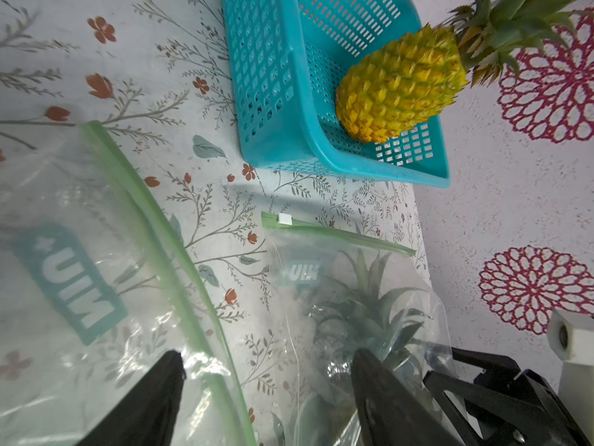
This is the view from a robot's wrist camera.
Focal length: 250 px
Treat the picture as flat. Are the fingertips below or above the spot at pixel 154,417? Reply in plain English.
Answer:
In the picture, the fingertips are above the spot at pixel 154,417.
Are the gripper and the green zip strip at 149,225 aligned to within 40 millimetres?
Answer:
no
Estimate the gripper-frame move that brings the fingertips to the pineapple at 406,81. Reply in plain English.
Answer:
Head 152 millimetres right, 93 millimetres up and 259 millimetres forward.
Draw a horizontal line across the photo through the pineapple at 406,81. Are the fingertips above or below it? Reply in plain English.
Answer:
In the photo, the fingertips are below the pineapple at 406,81.
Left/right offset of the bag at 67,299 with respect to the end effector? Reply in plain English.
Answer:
Probably 114 millimetres left.
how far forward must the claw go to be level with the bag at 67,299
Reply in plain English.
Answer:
Around 42 millimetres to go.
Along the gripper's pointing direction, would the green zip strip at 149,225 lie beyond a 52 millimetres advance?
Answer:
yes
